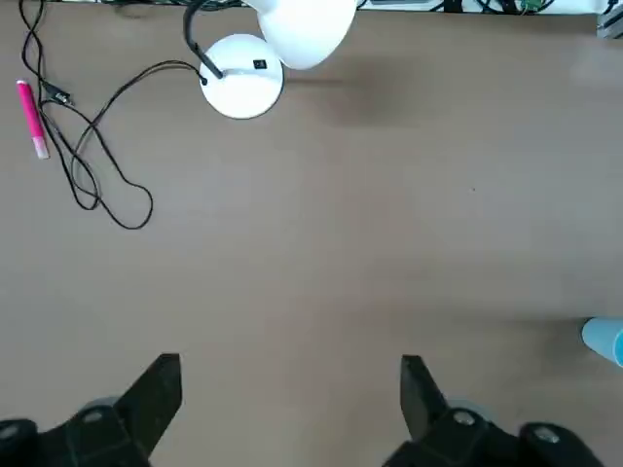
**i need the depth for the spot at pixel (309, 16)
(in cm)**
Depth: 33.5 centimetres.

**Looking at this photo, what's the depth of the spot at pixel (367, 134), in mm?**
Around 641 millimetres.

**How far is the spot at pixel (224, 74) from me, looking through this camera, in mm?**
Close to 610 millimetres.

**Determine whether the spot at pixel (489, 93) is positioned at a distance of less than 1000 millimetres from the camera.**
Yes.

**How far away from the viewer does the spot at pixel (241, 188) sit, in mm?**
Roughly 646 millimetres.

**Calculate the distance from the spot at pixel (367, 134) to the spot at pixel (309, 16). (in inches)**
About 12.7 inches.

